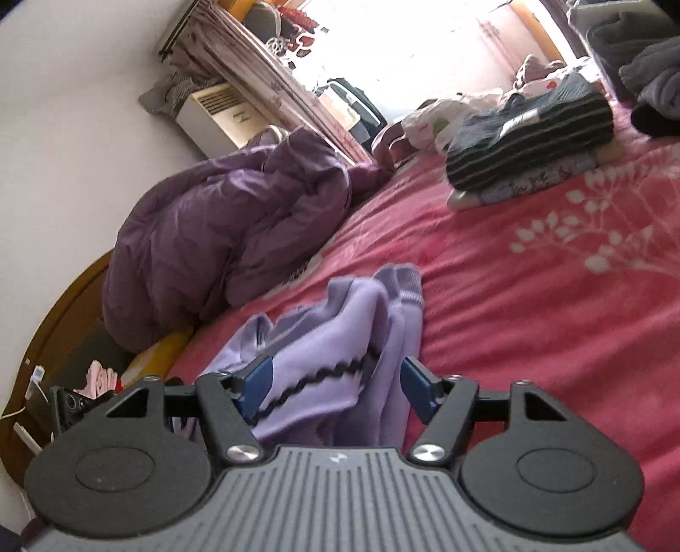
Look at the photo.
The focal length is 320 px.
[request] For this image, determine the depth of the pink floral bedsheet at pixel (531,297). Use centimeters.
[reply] About 19.0 centimeters
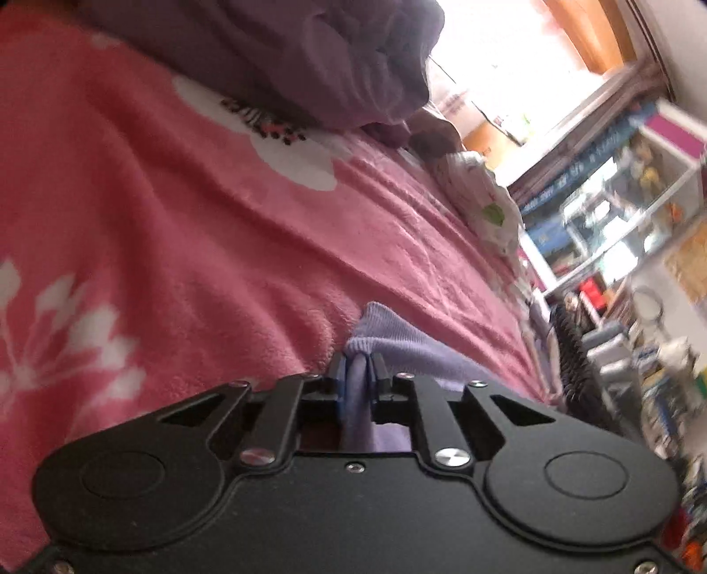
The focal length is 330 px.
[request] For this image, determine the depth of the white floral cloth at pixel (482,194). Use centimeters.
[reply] About 58.7 centimeters
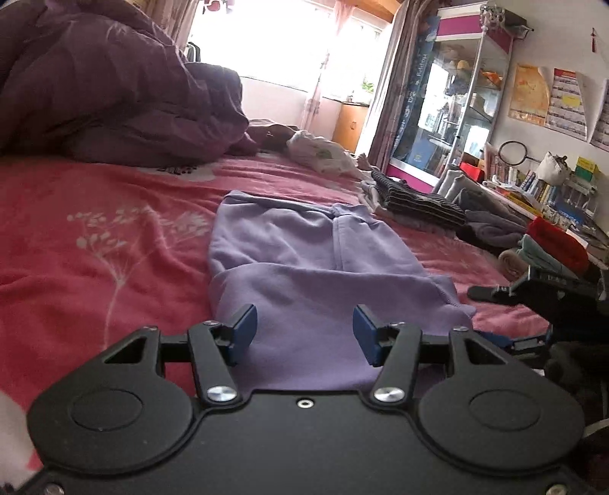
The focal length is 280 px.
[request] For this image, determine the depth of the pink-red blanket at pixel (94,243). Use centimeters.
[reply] About 25.3 centimeters
